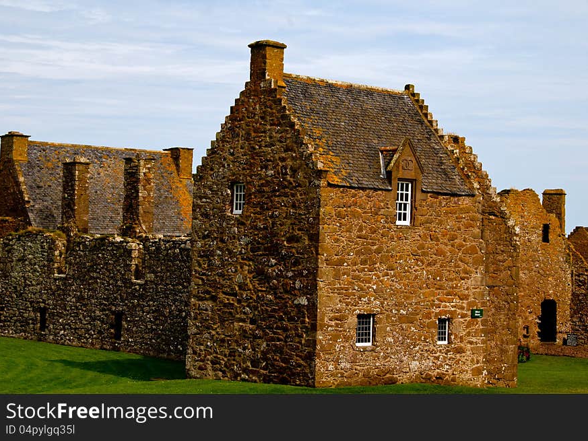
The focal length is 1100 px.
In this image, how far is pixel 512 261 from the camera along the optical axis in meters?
33.9

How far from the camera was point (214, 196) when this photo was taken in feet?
107

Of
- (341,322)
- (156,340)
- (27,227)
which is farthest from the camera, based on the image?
(27,227)

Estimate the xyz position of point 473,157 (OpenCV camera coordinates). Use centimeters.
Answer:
(555, -195, 3396)

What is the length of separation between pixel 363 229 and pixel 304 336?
3.34 metres

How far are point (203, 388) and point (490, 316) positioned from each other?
9477 mm

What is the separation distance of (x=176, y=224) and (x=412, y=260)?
2342cm

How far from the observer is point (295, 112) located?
102 feet

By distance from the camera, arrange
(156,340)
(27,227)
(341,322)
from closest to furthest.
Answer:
(341,322) → (156,340) → (27,227)

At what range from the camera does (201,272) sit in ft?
108

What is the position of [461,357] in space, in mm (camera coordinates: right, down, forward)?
(4908, 4017, 32339)

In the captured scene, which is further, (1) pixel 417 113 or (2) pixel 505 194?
(2) pixel 505 194

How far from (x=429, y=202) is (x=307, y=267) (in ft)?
14.8

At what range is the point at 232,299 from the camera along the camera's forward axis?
31.9 meters

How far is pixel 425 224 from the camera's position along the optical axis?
103 ft

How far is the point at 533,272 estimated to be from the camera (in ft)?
166

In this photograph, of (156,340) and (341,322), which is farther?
(156,340)

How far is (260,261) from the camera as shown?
3102 cm

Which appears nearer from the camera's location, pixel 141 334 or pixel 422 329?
pixel 422 329

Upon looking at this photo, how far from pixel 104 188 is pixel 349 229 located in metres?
24.9

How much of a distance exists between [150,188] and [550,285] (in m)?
19.7

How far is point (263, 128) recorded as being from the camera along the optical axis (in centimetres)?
3108

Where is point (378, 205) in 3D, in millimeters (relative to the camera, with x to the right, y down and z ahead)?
(2329, -429, 30451)
